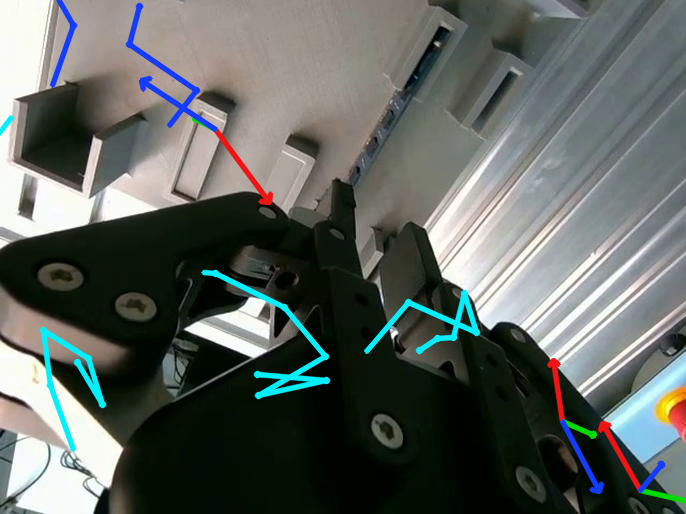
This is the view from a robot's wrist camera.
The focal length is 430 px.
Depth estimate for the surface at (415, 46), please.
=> 0.179m.
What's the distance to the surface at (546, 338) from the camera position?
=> 0.296m.
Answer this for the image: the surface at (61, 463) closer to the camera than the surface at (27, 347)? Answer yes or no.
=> No.
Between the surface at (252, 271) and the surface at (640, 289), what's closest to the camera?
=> The surface at (252, 271).
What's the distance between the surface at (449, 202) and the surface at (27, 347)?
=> 0.214m.
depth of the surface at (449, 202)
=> 0.244m.
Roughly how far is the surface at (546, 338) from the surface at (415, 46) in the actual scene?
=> 0.219m.
